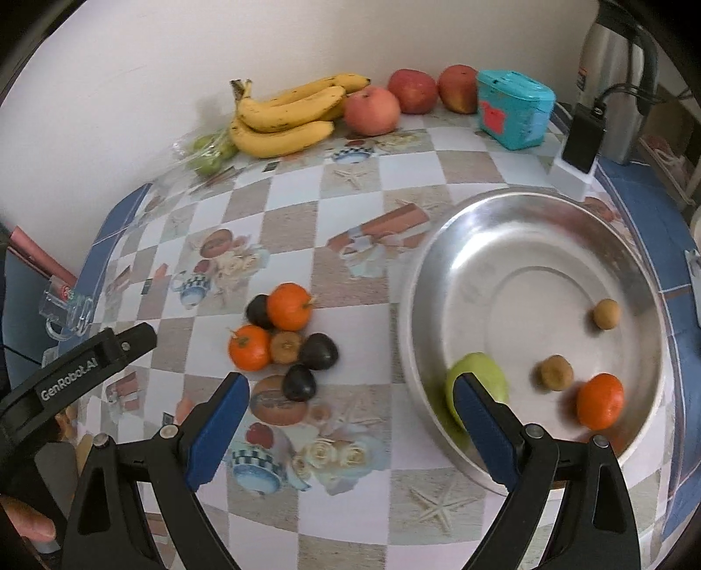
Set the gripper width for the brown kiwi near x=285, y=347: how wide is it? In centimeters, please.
2.2
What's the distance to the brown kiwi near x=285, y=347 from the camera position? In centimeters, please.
18.5
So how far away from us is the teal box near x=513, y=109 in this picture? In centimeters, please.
19.3
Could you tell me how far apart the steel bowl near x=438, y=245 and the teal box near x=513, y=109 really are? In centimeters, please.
20.0
